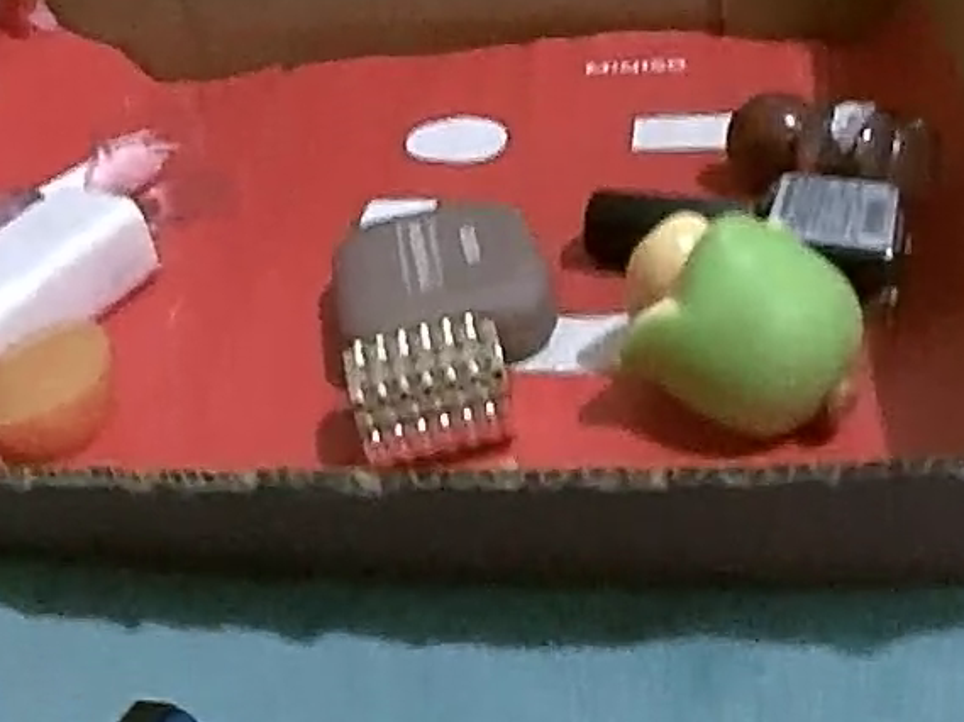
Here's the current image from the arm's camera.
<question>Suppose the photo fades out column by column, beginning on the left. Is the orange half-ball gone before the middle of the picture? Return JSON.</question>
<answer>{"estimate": "yes"}</answer>
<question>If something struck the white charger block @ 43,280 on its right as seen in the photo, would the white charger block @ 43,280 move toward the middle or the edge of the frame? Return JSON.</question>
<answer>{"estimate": "the edge"}</answer>
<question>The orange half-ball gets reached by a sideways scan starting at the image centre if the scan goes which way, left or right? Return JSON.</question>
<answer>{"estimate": "left"}</answer>
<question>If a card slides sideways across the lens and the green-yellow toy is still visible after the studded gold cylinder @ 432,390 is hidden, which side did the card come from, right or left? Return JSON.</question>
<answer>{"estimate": "left"}</answer>
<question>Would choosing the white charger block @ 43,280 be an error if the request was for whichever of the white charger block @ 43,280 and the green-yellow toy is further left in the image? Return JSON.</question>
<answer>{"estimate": "no"}</answer>
